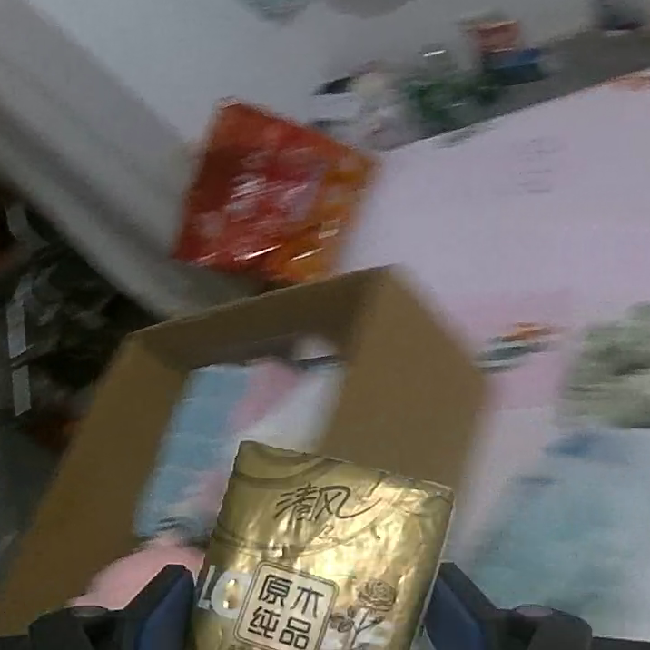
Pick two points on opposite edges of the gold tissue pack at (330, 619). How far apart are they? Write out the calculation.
Actual size ≈ 3.9 cm
Edges: (199, 579), (411, 645)
Size in the image = √((411 − 199)² + (645 − 579)²) = 222 px
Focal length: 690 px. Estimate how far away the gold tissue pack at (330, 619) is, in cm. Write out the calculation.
Distance = focal length × actual size ÷ size in the image = 690 × 3.9 ÷ 222 = 12.1 cm
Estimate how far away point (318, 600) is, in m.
0.114
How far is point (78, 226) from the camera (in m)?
1.618
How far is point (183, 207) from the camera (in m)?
1.505
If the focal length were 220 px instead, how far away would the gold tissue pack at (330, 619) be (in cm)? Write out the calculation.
Distance = focal length × actual size ÷ size in the image = 220 × 3.9 ÷ 222 = 3.9 cm
